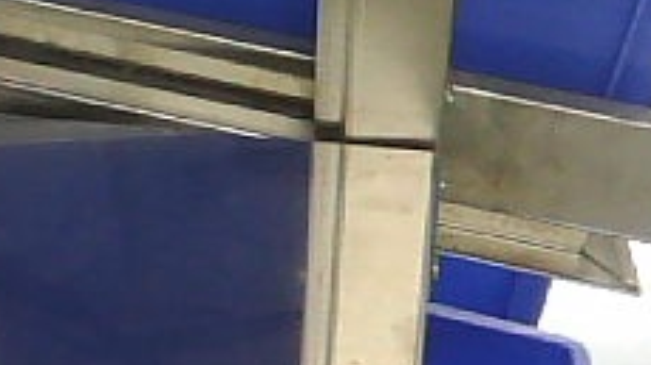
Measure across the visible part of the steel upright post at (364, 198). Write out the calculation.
True size ≈ 5.9 cm
Endpoints: (308, 194), (435, 204)
Size in the image = √((435 - 308)² + (204 - 194)²) = 127 px
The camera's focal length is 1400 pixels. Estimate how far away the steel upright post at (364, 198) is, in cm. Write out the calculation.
Depth = focal length × true size / size in the image = 1400 × 5.9 / 127 = 65.0 cm
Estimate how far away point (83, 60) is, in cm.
75.8
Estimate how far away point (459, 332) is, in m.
1.31
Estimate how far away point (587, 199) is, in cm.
76.1
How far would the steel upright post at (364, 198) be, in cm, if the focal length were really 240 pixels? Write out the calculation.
Depth = focal length × true size / size in the image = 240 × 5.9 / 127 = 11.1 cm
